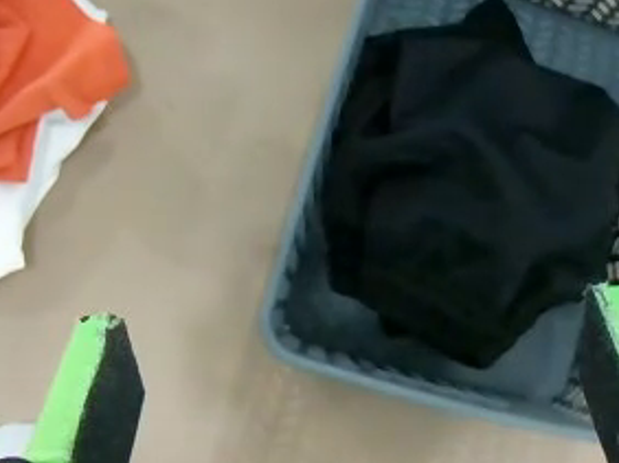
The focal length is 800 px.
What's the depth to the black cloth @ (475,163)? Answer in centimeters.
About 40.4 cm
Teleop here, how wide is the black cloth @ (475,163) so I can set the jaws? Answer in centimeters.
About 16.2 cm
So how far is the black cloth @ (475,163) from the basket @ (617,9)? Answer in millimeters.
About 219 mm
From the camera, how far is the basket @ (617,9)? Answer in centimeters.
About 55.7 cm
